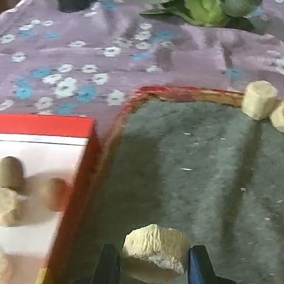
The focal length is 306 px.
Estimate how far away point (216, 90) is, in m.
0.286
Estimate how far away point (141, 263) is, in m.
0.116
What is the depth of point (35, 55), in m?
0.352
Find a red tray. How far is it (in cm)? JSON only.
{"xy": [76, 205], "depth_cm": 19.2}
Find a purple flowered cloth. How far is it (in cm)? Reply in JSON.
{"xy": [106, 57], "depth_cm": 34.3}
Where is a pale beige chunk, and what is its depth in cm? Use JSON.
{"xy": [155, 259], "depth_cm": 11.3}
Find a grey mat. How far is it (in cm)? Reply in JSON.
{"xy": [254, 215], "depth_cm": 20.6}
